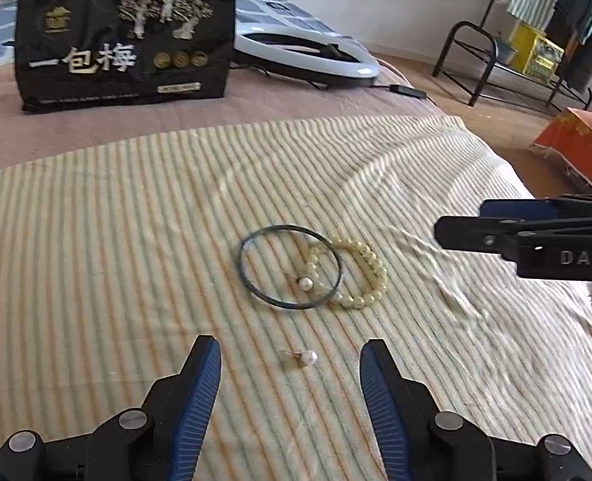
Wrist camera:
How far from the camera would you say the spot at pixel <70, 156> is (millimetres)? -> Its depth is about 276 millimetres.
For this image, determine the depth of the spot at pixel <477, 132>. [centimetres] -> That's 146.1 centimetres.
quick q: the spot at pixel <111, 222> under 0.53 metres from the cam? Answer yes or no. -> yes
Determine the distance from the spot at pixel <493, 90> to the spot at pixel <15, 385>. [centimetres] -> Approximately 255.5 centimetres.
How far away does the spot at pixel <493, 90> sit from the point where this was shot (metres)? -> The camera is 2.037 metres from the spot at pixel <493, 90>.
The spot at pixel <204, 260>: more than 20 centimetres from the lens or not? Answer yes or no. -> yes
